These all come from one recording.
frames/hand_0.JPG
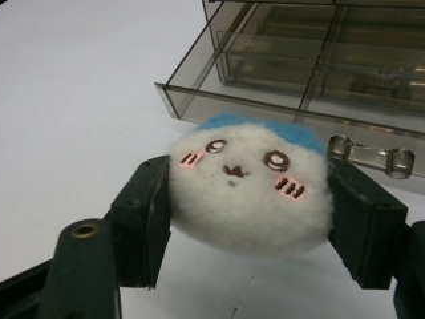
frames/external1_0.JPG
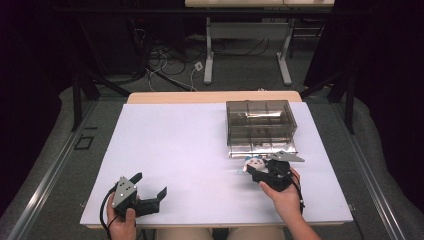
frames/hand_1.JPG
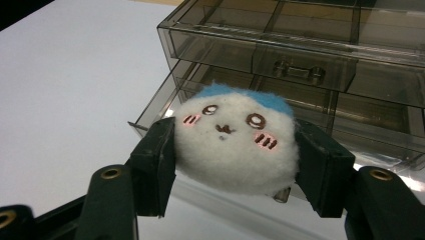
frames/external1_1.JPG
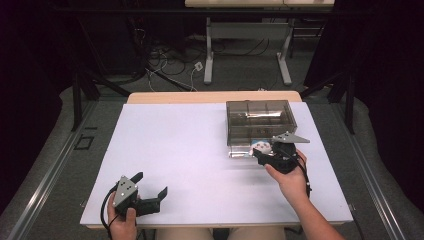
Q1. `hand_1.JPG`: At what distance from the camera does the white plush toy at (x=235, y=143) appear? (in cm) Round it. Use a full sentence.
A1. The scene depth at the white plush toy at (x=235, y=143) is 9 cm.

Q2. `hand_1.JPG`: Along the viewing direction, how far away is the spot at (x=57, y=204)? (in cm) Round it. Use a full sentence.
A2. In camera coordinates, the spot at (x=57, y=204) has a depth of 20 cm.

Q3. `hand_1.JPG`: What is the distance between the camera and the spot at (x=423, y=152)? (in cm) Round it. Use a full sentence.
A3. The spot at (x=423, y=152) sits 16 cm from the camera.

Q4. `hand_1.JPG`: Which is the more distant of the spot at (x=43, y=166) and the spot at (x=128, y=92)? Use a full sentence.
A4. Checking the spot at (x=43, y=166) against the spot at (x=128, y=92), the farther from the camera turns out to be the spot at (x=128, y=92).

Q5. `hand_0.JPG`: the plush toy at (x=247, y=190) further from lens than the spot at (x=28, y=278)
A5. yes

